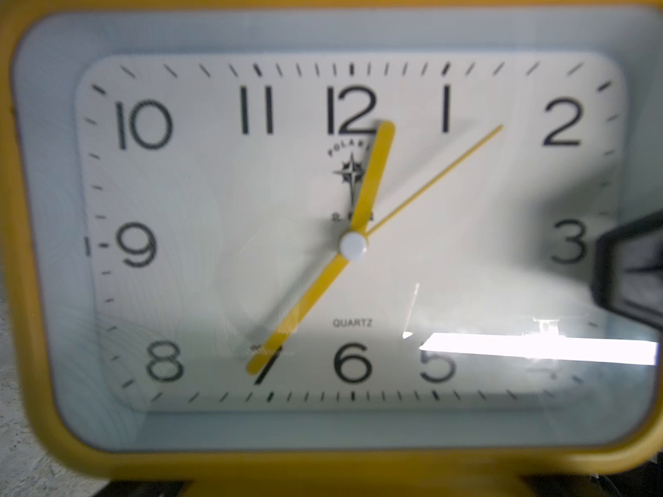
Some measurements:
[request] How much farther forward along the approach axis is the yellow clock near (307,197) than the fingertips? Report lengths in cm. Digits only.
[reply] 1.0
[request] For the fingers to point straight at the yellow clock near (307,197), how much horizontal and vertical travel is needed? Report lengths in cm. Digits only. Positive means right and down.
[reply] -1.1, -6.7
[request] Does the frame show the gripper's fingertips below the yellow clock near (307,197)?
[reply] yes
